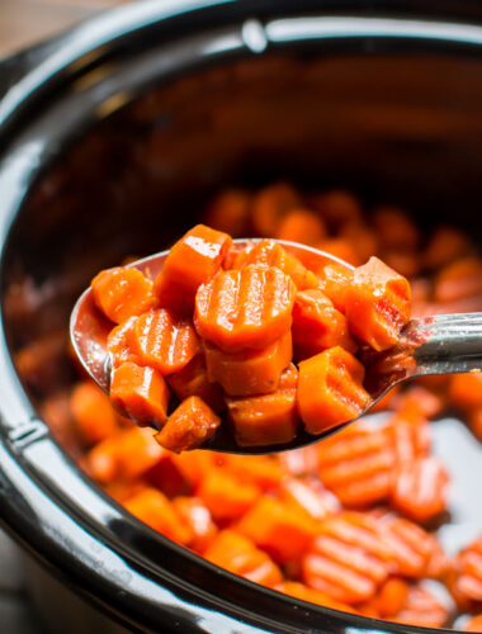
Query: Please determine whether the spot at (117, 351) is closer to the camera than the spot at (330, 536).
Result: yes
Query: Work out how far the candied carrot at (190, 266) is from the glazed carrot at (245, 307). Reply in plain English.
Result: The distance separating the candied carrot at (190, 266) and the glazed carrot at (245, 307) is roughly 19 mm.
Query: How far away from the viewer does the glazed carrot at (245, 307) sit? Reply in plain English.
Result: As far as I can tell, the glazed carrot at (245, 307) is 262 mm from the camera.
Query: What's the camera's distance to the candied carrot at (190, 266)? Reply in plain English.
Result: The estimated depth of the candied carrot at (190, 266) from the camera is 271 mm.
Query: How far does the spot at (410, 363) lie from the point of view of this shot? Reply in plain English.
Result: The estimated depth of the spot at (410, 363) from the camera is 280 mm.
Query: I'm wondering how far the spot at (410, 363) is from the spot at (117, 351). Reply in plain English.
Result: The distance separating the spot at (117, 351) and the spot at (410, 363) is roughly 75 mm.
Query: How far into the scene is the spot at (94, 507), counting from the camera? Reply in plain English.
Result: The range from the camera to the spot at (94, 507) is 275 mm.
